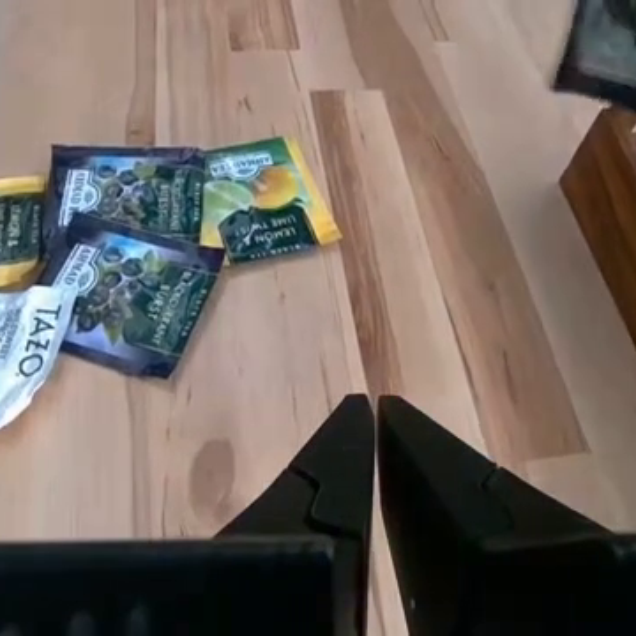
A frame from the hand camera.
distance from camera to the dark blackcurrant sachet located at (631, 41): 23.7 centimetres
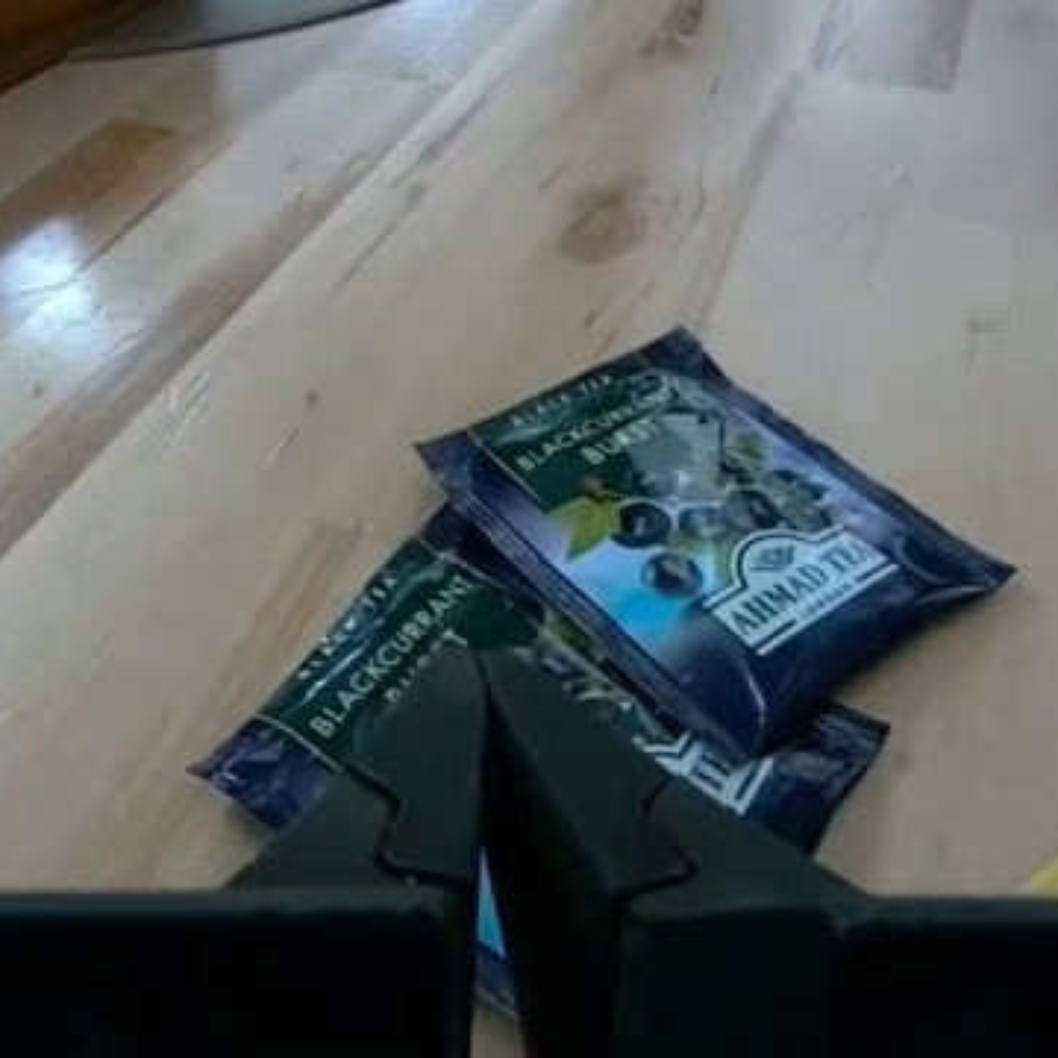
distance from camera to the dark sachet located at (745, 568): 15.0 centimetres
